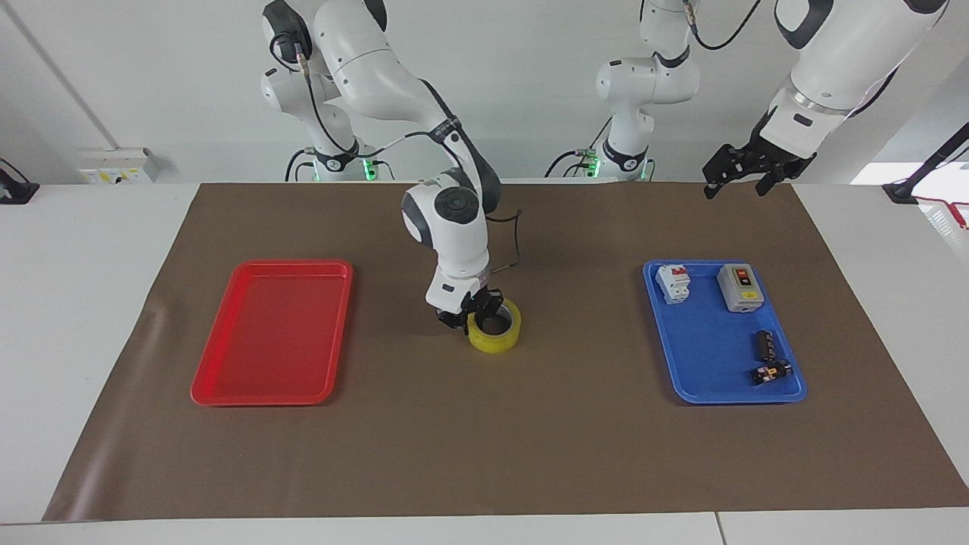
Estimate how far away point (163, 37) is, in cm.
150.9
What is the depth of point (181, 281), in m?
1.044
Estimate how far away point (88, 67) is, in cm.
157.1
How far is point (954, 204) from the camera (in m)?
2.039
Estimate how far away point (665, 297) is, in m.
1.026
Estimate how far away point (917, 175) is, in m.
1.219
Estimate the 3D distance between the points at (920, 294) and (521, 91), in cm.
131.3
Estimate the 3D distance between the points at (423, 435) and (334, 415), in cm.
17.5
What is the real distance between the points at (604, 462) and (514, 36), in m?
1.349
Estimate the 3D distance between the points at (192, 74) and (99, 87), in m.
0.335
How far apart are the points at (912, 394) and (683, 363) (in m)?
0.453
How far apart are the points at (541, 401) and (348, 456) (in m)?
0.369
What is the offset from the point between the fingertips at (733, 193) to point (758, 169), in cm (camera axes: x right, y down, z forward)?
-0.6, -2.0, -8.1
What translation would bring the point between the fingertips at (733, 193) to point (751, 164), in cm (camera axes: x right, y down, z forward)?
-1.7, -2.8, -8.2
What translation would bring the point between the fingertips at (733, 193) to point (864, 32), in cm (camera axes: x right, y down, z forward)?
-1.2, -11.9, -27.7
